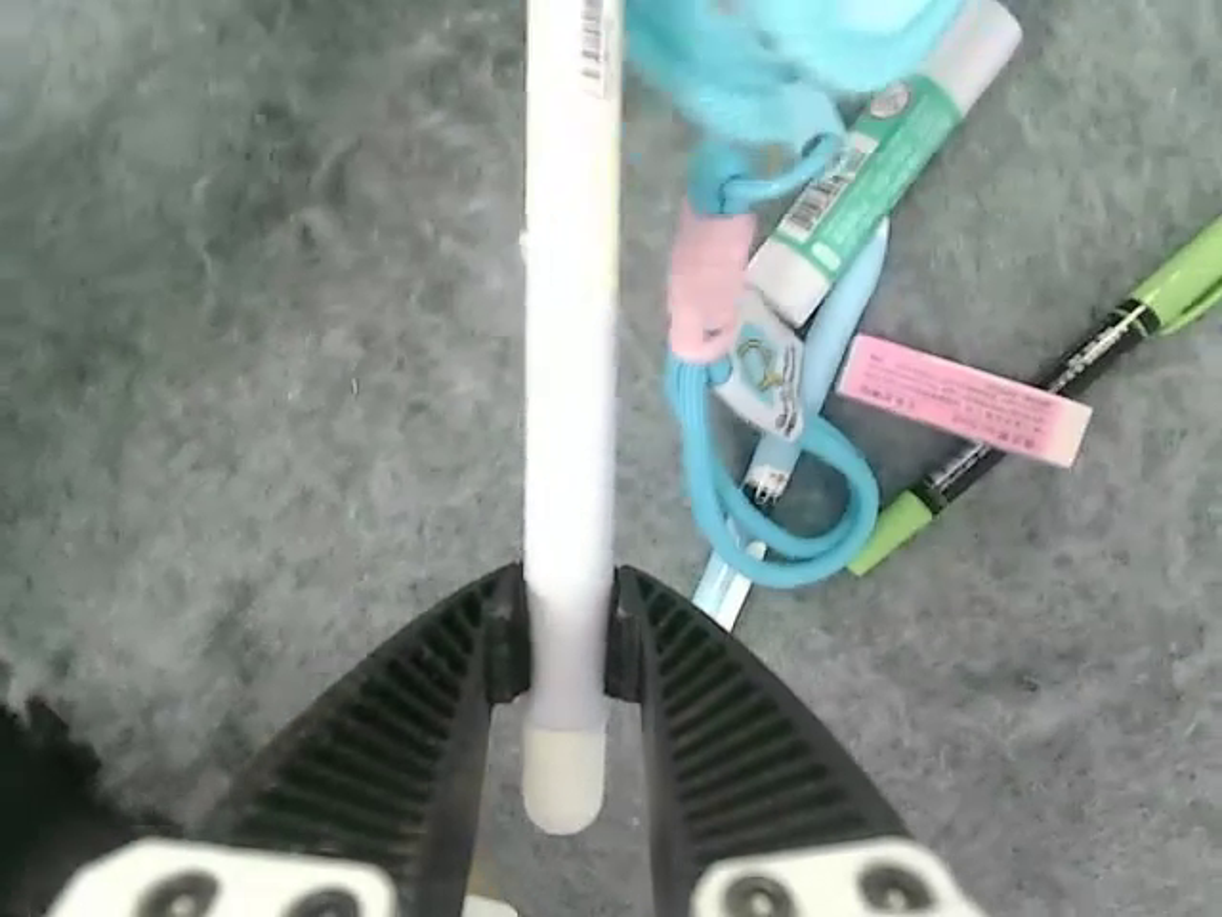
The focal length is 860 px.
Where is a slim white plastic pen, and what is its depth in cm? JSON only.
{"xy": [569, 344], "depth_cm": 12.2}
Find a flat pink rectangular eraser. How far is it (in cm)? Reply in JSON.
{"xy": [965, 400], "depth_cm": 21.2}
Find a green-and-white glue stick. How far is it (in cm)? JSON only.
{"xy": [879, 155], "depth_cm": 20.1}
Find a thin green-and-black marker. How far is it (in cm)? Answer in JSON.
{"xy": [1146, 308], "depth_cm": 22.3}
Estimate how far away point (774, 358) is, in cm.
20.6
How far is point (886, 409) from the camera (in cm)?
21.4
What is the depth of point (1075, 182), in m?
0.222
